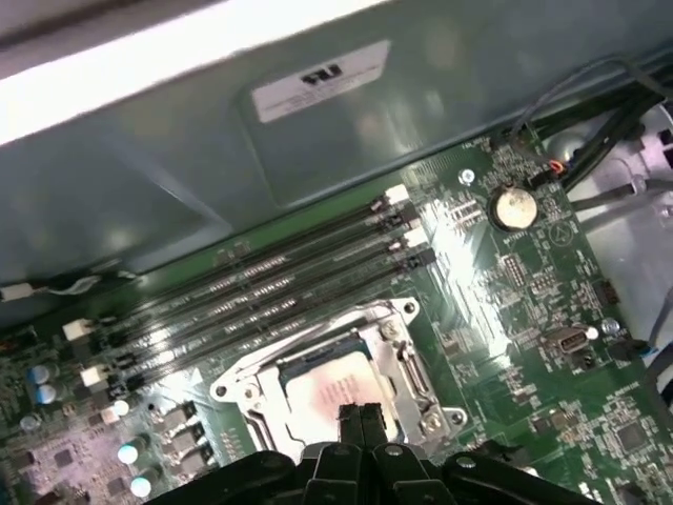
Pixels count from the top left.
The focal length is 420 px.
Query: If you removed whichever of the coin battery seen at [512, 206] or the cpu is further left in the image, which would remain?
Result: the coin battery
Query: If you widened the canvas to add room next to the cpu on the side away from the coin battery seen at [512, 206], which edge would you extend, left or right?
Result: left
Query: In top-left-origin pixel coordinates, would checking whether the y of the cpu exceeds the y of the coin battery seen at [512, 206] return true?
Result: yes
